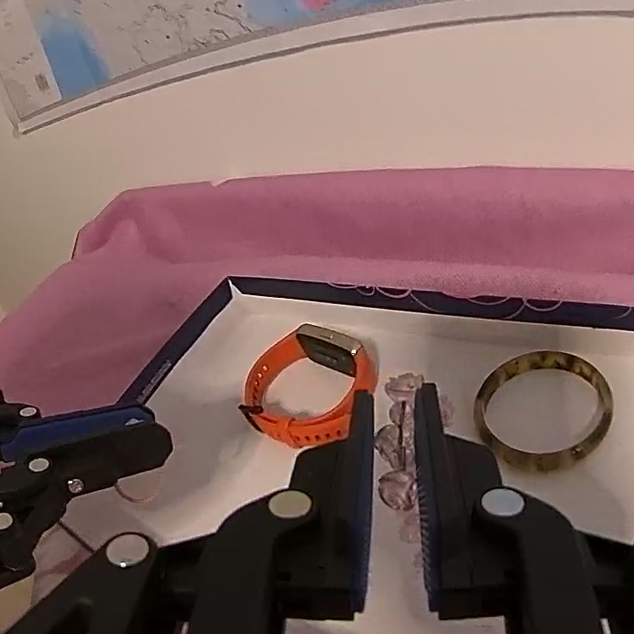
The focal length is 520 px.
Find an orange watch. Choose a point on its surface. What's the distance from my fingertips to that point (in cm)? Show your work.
Where the fingertips would meet: at (394, 420), depth ≈ 12.9 cm
Orange watch: at (322, 346), depth ≈ 26.5 cm
Ahead = object depth − fingertip depth = 26.5 − 12.9 = 13.6 cm
Right of the fingertips ≈ -3.5 cm
Down from the fingertips ≈ -0.1 cm
Distance = √(ahead² + right² + down²) = √(13.6² + (-3.5)² + (-0.1)²) = 14.0 cm
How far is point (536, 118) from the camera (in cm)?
29.4
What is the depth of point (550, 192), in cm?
29.9
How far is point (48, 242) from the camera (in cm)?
69.5
